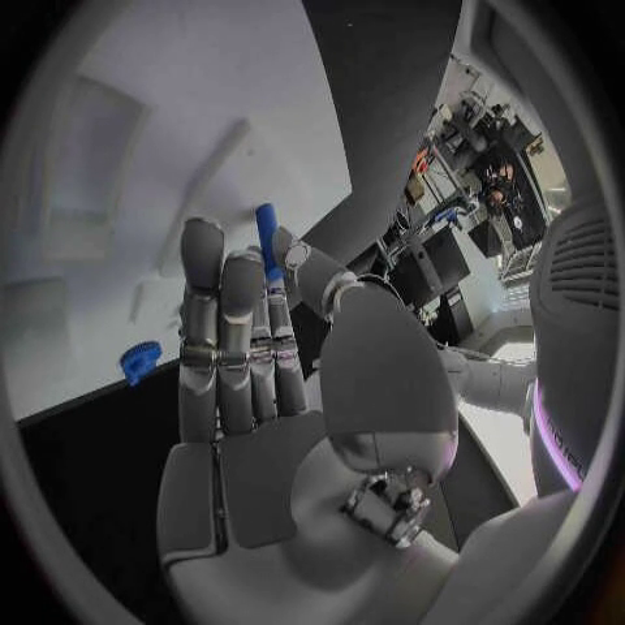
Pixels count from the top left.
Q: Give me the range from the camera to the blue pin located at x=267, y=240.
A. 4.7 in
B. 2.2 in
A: A. 4.7 in
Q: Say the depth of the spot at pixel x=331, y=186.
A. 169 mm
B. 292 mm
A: A. 169 mm
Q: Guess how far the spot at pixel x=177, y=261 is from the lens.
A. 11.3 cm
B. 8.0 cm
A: A. 11.3 cm
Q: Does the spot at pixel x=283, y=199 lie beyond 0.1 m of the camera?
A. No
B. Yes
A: B. Yes
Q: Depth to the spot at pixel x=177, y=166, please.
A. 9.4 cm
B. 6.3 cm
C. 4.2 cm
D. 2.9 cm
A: B. 6.3 cm
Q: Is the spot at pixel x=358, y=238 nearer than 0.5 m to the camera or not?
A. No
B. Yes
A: B. Yes
